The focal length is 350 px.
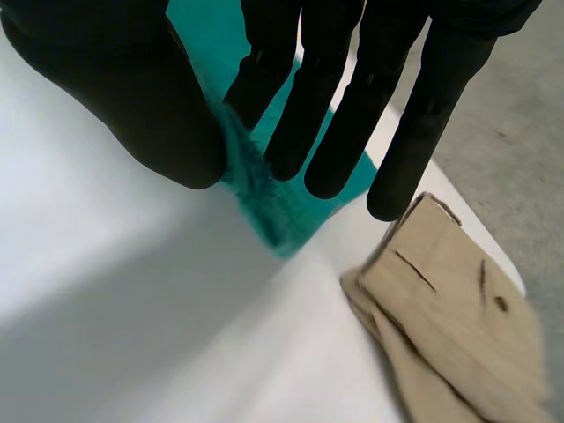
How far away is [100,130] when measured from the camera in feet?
0.831

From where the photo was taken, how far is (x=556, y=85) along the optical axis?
47.1 cm

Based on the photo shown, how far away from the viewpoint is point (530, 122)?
1.661 ft

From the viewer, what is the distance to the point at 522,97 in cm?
50.1

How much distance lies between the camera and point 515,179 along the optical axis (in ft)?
1.806

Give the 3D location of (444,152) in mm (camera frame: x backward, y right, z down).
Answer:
(-606, 290, -98)

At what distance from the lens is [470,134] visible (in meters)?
0.567

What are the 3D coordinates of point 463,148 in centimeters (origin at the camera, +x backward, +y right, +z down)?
(-58.4, 31.2, -10.2)

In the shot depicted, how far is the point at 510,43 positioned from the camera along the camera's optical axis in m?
0.485

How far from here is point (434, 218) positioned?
363 mm

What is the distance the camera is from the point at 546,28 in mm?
456
